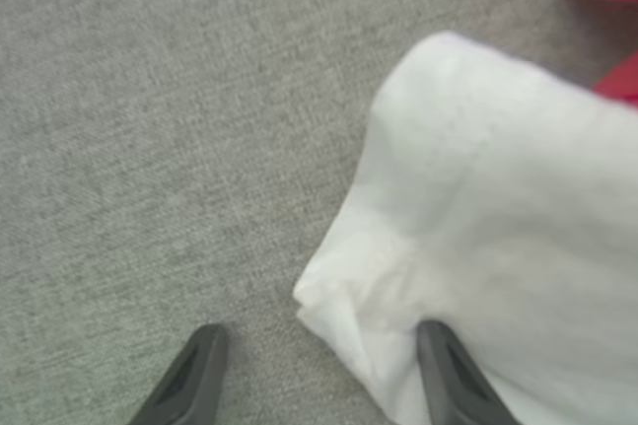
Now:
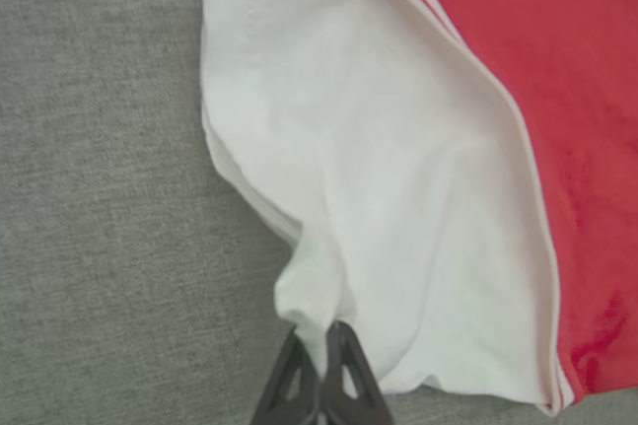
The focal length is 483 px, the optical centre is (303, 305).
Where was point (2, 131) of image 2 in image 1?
out of view
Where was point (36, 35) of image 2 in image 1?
[92, 299]
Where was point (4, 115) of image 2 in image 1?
[69, 409]
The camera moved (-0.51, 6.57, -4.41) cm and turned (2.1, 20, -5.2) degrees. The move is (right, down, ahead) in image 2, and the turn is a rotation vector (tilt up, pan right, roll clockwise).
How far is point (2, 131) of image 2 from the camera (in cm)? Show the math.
Same point in image 1: out of view, so can't triangulate
Estimated depth: about 11.8 cm
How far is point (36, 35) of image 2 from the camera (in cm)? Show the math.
Same point in image 1: (92, 299)
Lens distortion: small
Corrected for the turn = (92, 299) rotated by (-2.1, -20, 5.2) degrees = (-155, 284)
Disparity in y = 284 - 35 = 249 px
Pixels from centre = 284 - 305 = -21 px
Depth = (focal length * move down - pixels from centre * move ahead) / disparity = (483 * 6.57 - (-21) * (-4.41)) / 249 = (3173.31 - 92.61) / 249 = 3080.7 / 249 = 12.4 cm
